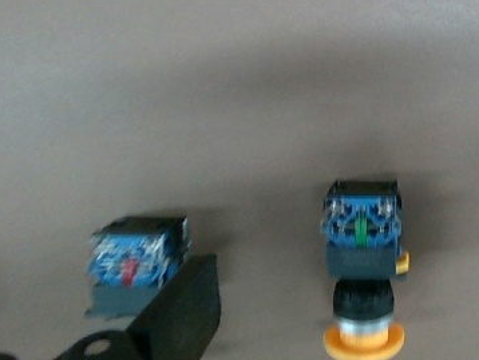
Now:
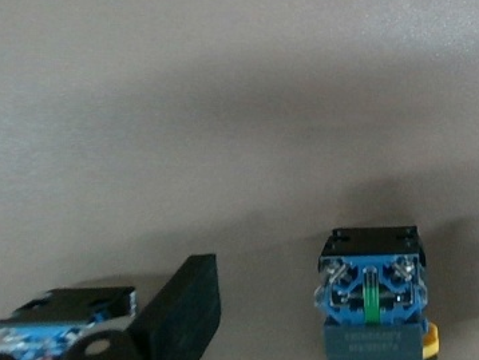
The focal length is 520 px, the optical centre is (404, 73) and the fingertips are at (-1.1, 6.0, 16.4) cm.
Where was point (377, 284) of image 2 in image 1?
[366, 219]
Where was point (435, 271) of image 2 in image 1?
[410, 214]
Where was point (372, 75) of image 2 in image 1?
[372, 57]
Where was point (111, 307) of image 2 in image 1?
[171, 230]
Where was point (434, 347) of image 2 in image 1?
[405, 266]
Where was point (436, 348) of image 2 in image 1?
[407, 267]
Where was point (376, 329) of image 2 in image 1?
[363, 251]
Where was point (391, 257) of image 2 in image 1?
[376, 200]
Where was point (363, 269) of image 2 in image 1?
[355, 208]
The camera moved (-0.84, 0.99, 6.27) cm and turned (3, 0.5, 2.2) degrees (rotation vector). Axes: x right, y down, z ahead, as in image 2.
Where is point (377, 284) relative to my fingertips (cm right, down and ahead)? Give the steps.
In image 1: (366, 219)
Lens distortion: small
Without the rotation = (366, 219) rotated by (-3, -0.5, -2.2) degrees = (367, 250)
Parallax in y = 250 - 284 = -34 px
Pixels from centre = 250 - 73 = 177 px
Depth = (focal length × move down - pixels from centre × move ahead) / parallax = (520 × 0.99 - 177 × 6.27) / (-34) = (514.8 - 1109.79) / (-34) = -594.99 / (-34) = 17.5 cm
Right of the camera = (x - centre x) × depth / focal length = (377 - 404) × 17.5 / 520 = -0.9 cm
Down from the camera = (y - centre y) × depth / focal length = (284 - 73) × 17.5 / 520 = 7.1 cm
Offset = (right, down, depth) - fingertips = (-0.9, 7.1, 17.5) - (-1.1, 6.0, 16.4) = (0.2, 1.1, 1.1) cm
Between the fingers? maybe
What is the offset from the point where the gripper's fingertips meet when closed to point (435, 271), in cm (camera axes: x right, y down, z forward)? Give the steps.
In image 1: (410, 214)
Lens distortion: small
Without the rotation = (410, 214) rotated by (-3, -0.5, -2.2) degrees = (412, 243)
Parallax in y = 243 - 271 = -28 px
Pixels from centre = 243 - 73 = 170 px
Depth = (focal length × move down - pixels from centre × move ahead) / parallax = (520 × 0.99 - 170 × 6.27) / (-28) = (514.8 - 1065.9) / (-28) = -551.1 / (-28) = 19.7 cm
Right of the camera = (x - centre x) × depth / focal length = (435 - 404) × 19.7 / 520 = 1.2 cm
Down from the camera = (y - centre y) × depth / focal length = (271 - 73) × 19.7 / 520 = 7.5 cm
Offset = (right, down, depth) - fingertips = (1.2, 7.5, 19.7) - (-1.1, 6.0, 16.4) = (2.3, 1.5, 3.3) cm
Between the fingers? no
